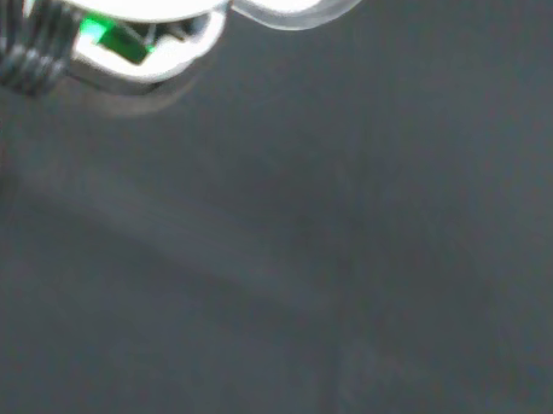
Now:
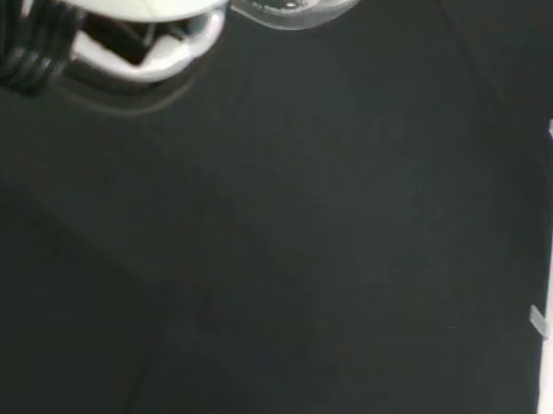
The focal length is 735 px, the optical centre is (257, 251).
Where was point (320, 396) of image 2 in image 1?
[526, 393]
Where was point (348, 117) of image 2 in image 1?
[489, 104]
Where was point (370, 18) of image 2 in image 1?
[490, 0]
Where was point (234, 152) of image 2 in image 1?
[375, 170]
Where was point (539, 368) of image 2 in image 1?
out of view
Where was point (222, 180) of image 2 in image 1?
[369, 200]
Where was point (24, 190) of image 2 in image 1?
[185, 254]
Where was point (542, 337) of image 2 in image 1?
out of view
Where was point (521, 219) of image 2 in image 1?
out of view
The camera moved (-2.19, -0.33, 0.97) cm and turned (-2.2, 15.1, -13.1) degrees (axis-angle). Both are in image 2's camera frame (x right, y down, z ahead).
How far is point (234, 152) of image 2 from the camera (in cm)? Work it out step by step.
Match in image 1: (375, 170)
Lens distortion: small
With the camera's turn undone = (375, 170) rotated by (2.2, -15.1, 13.1) degrees = (200, 149)
Shift in x = 200 − 234 = -34 px
Pixels from centre = 200 − 257 = -57 px
Depth = (focal length × move right − pixels from centre × move ahead) / shift = (735 × (-2.19) − (-57) × 0.97) / (-34) = (-1609.65 − (-55.29)) / (-34) = -1554.36 / (-34) = 45.7 cm
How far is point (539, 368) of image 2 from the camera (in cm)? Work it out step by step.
Match in image 1: out of view, so can't triangulate
Depth ≈ 77.4 cm
